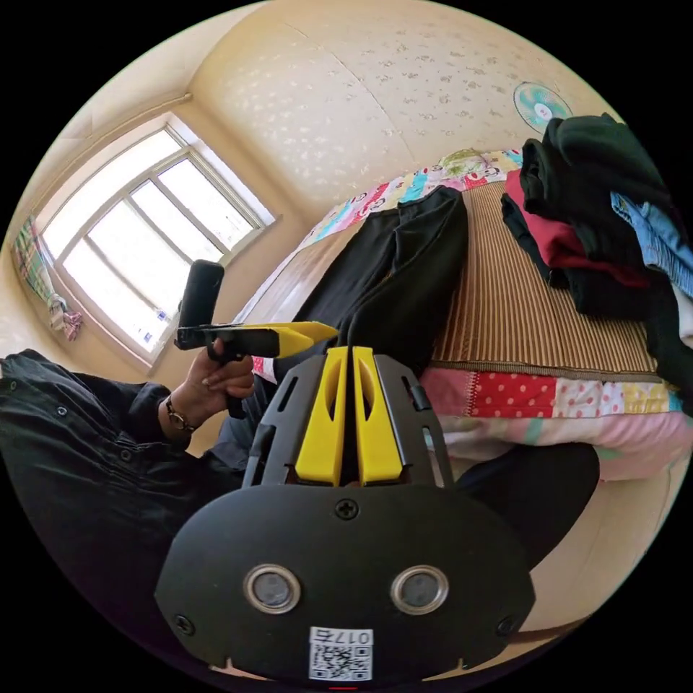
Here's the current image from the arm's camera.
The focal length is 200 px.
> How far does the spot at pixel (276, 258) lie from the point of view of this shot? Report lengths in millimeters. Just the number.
1588
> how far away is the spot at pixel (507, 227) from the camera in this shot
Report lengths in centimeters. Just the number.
30.8
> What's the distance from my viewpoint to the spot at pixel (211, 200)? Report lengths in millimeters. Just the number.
1266
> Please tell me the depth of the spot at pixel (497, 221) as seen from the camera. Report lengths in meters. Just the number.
0.333
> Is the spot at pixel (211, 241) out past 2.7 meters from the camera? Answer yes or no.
no
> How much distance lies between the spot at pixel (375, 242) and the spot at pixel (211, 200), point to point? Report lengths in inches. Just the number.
73.3
